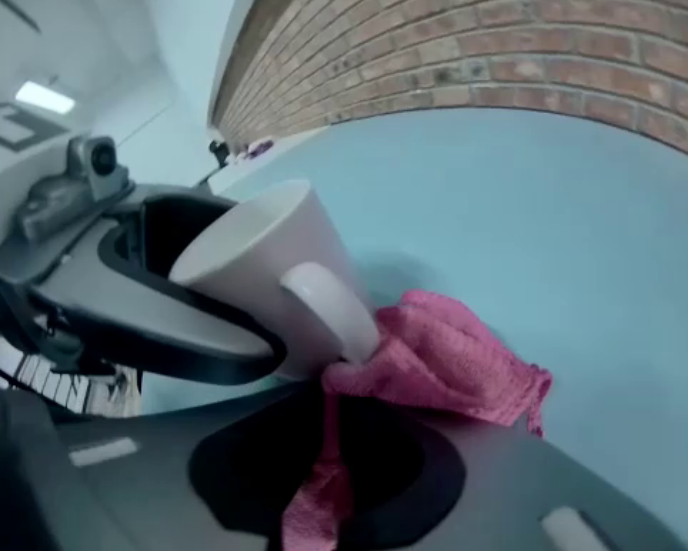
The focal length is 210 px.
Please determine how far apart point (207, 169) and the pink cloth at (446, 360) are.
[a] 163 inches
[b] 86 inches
[a]
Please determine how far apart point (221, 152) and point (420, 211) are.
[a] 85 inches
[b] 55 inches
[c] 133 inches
[c]
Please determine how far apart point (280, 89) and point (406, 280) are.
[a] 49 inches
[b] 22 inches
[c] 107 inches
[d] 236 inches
[a]
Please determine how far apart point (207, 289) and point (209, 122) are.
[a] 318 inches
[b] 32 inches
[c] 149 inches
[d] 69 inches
[c]
